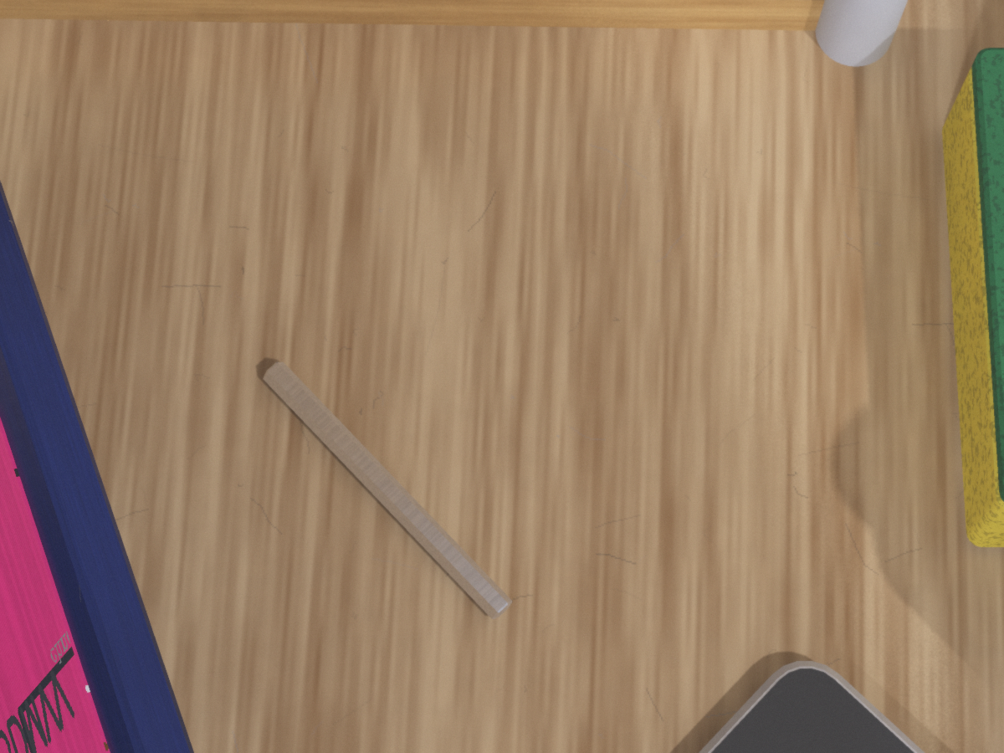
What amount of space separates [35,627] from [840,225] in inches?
10.77

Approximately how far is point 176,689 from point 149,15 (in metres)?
0.162

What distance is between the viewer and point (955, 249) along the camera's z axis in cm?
54.4

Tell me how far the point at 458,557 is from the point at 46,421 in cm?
20.6

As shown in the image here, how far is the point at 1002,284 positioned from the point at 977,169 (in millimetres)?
31

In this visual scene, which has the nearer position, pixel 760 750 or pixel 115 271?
pixel 760 750

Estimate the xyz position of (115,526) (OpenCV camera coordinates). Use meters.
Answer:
(-0.053, 0.021, 0.325)

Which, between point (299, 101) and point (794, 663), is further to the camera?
point (299, 101)

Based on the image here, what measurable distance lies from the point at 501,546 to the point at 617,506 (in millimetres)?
28

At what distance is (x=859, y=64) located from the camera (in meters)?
0.567

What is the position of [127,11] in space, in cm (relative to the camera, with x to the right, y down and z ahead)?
(-8.9, -8.7, 56.3)

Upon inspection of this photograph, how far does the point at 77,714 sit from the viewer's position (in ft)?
1.069

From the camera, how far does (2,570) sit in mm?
341

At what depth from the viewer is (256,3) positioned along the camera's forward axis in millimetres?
559

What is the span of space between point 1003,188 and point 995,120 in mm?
16

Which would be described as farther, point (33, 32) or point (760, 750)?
point (33, 32)

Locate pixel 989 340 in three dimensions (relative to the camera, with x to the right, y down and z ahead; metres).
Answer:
(0.105, -0.008, 0.508)

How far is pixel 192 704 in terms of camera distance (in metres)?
0.517

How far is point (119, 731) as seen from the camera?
0.316 m

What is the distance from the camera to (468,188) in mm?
556

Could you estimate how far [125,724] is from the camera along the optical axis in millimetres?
314
